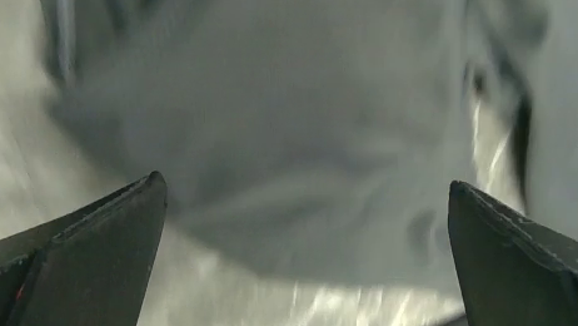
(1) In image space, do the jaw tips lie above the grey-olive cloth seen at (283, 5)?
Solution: No.
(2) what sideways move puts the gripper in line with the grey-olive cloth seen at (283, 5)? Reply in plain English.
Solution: The lateral offset of the grey-olive cloth seen at (283, 5) from the gripper fingertips is 1.2 centimeters left.
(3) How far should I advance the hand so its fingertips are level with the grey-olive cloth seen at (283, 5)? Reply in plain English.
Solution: Moving straight along its axis, the tool tip reaches the level of the grey-olive cloth seen at (283, 5) after 8.2 centimeters.
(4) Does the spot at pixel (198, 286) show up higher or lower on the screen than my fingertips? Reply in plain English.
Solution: The spot at pixel (198, 286) is lower in the frame.
